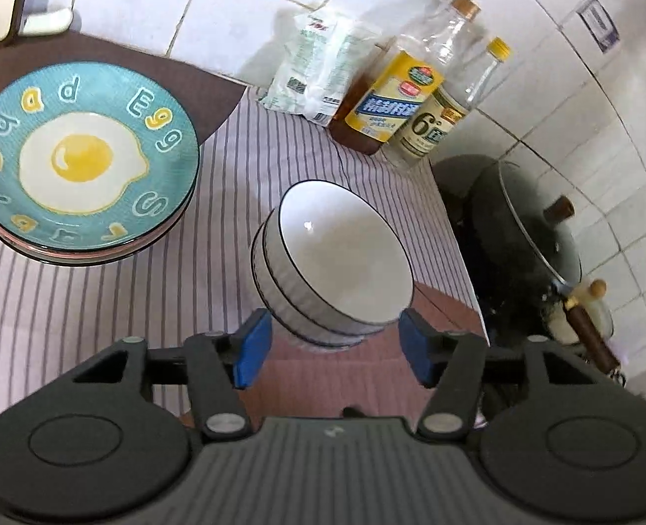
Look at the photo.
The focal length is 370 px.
What distance is point (564, 180) from the camera at?
A: 146.5 cm B: 36.7 cm C: 73.4 cm

C

Is point (58, 171) nearer than 10 cm to the camera or not?
A: Yes B: No

B

How far back from the lens is point (337, 500)?
A: 3.3 cm B: 4.6 cm

B

How far would I have to move to get from point (564, 180) to point (58, 171) in a straight line?
A: 44.1 cm B: 198.5 cm C: 93.6 cm D: 20.8 cm

C

Estimate how far point (603, 64) lies from point (511, 359) in the physical scene.
A: 47.3 cm B: 66.7 cm C: 94.2 cm

B

Range to point (133, 407)?
A: 3.4 cm B: 21.5 cm C: 6.3 cm D: 11.6 cm

C

How far into the scene is point (231, 78), counting from the camera?
A: 93.6 cm B: 43.9 cm C: 199.7 cm D: 426.0 cm

B

Please tell me the depth of point (511, 359) as seen from the camera.
A: 28.4 cm B: 4.9 cm C: 15.8 cm D: 8.8 cm

D

